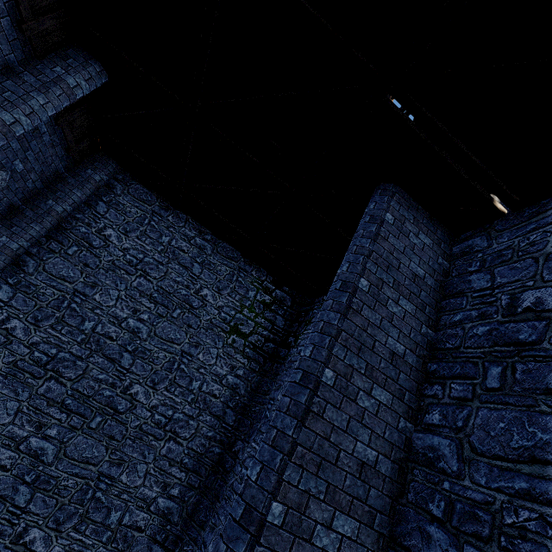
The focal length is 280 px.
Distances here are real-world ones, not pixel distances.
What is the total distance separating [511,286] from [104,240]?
32.7ft

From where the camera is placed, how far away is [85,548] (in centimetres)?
655

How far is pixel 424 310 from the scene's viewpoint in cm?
459

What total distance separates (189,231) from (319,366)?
773 centimetres

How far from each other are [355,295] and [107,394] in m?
7.37

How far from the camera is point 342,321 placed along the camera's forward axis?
12.8ft

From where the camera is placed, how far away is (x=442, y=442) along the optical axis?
11.2ft

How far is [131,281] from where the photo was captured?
8594 millimetres

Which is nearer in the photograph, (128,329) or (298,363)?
(298,363)

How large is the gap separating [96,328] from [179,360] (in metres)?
2.51

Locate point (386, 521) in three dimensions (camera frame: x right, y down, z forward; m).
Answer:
(1.32, 2.93, 3.29)

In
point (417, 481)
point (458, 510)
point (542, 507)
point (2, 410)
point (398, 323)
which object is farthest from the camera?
point (2, 410)

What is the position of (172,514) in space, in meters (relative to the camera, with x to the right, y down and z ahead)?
(-2.76, 6.38, 7.38)

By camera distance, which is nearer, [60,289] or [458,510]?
[458,510]

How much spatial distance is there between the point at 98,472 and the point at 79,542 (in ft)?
4.60

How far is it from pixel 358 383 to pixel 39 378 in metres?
8.02

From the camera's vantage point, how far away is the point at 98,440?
720cm

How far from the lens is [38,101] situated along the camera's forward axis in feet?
17.7

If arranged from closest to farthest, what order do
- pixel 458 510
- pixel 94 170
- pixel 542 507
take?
pixel 542 507 < pixel 458 510 < pixel 94 170

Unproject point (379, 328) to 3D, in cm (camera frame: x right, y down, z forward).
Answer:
(154, 77, 409)

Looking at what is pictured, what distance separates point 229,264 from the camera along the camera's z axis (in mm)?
10086

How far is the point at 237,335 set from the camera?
31.0 ft

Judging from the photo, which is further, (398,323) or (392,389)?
(398,323)
